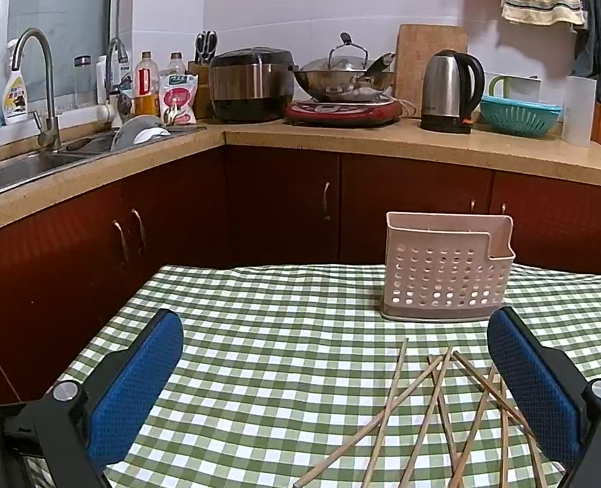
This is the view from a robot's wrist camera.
At which pixel can you see any chopsticks, and how far away, in inches? If something is missing from the image, reply 'N/A'.
Answer:
[424, 427], 13 inches
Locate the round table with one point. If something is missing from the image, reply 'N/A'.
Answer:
N/A
What is the distance between the camera and the point at [239, 217]? Roughly is fine. Tell me briefly.
Answer:
Somewhere near 44 inches.
Would you say the counter @ [396, 150] or the point at [457, 226] is farther from the camera? Answer in a sentence. If something is missing from the image, reply 'N/A'.
Answer:
The counter @ [396, 150] is farther.
dist the point at [528, 251] to the point at [202, 458]? Roughly is fine. Tell me briefly.
Answer:
Looks like 32 inches.
Can you tell how far the table @ [229, 338] is from the camera? Roughly is fine. Answer in a sentence. If something is missing from the image, reply 'N/A'.
Answer:
The depth is 19 inches.
